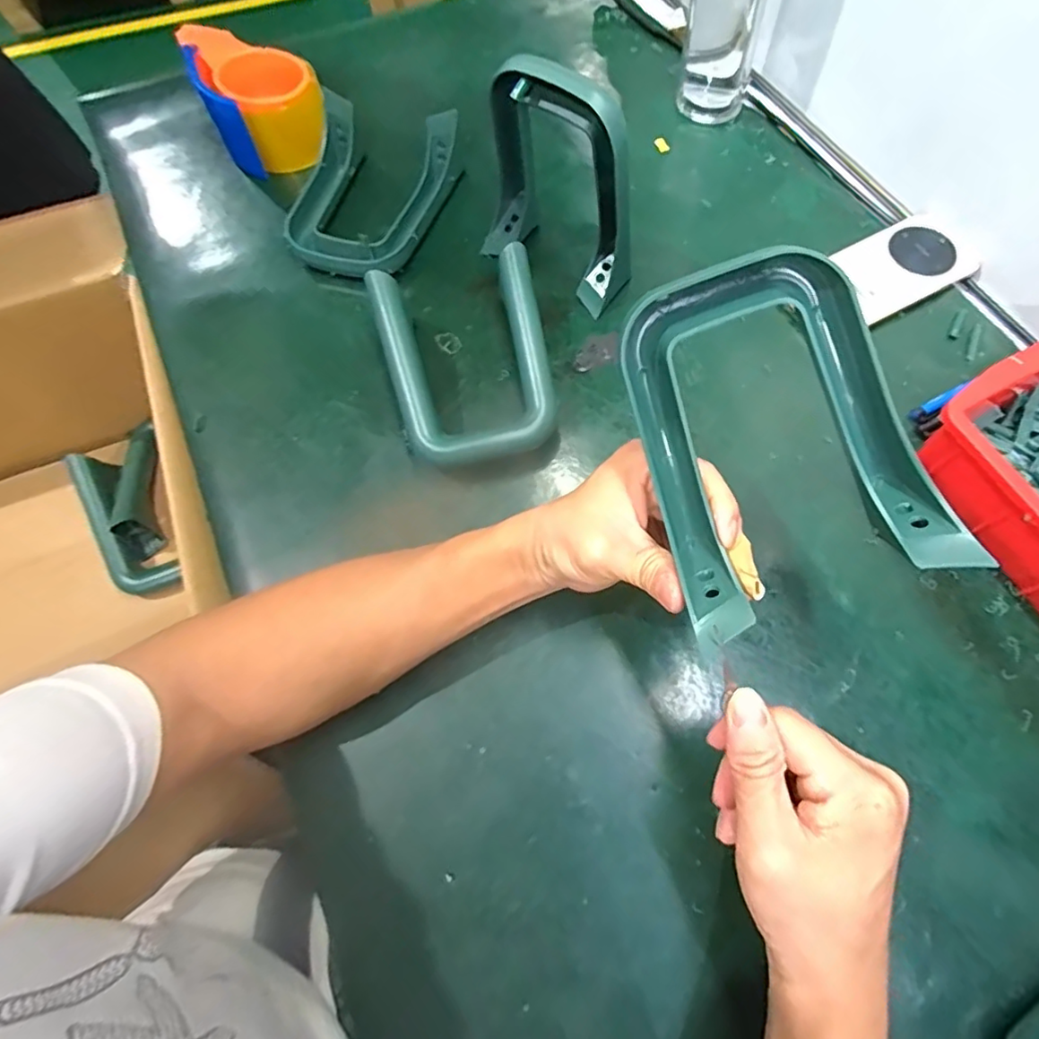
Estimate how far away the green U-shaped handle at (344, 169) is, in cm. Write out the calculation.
Endpoints: (438, 113), (390, 274)
Real size ~ 15.1 cm
Size in the image = sqrt((438 - 390)**2 + (274 - 113)**2) = 168 px
Focal length ~ 570 px
Distance = focal length * real size / size in the image = 570 * 15.1 / 168 = 51.2 cm
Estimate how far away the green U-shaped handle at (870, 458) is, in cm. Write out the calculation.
Endpoints: (657, 288), (751, 627)
Real size ~ 16.4 cm
Size in the image = sqrt((751 - 657)**2 + (627 - 288)**2) = 352 px
Distance = focal length * real size / size in the image = 570 * 16.4 / 352 = 26.6 cm
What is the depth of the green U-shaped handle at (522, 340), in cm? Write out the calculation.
Endpoints: (503, 250), (543, 445)
Real size ~ 14.5 cm
Size in the image = sqrt((543 - 503)**2 + (445 - 250)**2) = 199 px
Distance = focal length * real size / size in the image = 570 * 14.5 / 199 = 41.5 cm
